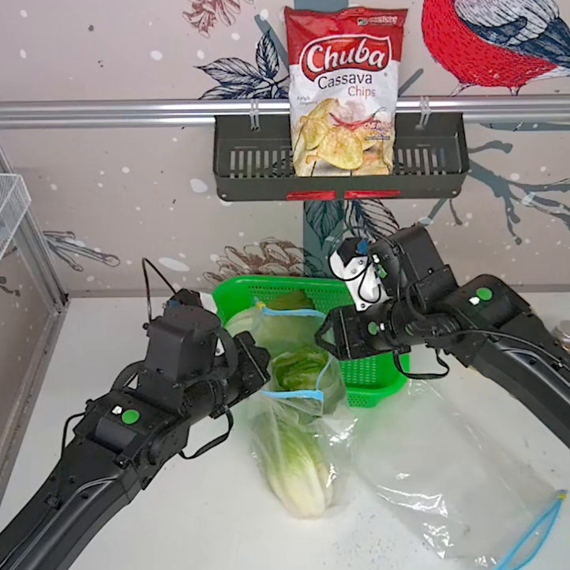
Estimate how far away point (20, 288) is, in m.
1.150
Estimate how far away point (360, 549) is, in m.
0.881
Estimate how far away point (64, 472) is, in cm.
48.3
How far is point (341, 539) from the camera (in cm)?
89.2
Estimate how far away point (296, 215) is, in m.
1.165
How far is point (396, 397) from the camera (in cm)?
99.4
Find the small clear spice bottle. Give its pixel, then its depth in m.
(568, 334), 1.016 m
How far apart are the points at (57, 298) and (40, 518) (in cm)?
89.6
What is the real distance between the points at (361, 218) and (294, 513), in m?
0.601
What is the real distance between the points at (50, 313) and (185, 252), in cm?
33.8
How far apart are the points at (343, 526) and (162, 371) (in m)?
0.494
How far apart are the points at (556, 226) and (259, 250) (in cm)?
61.9
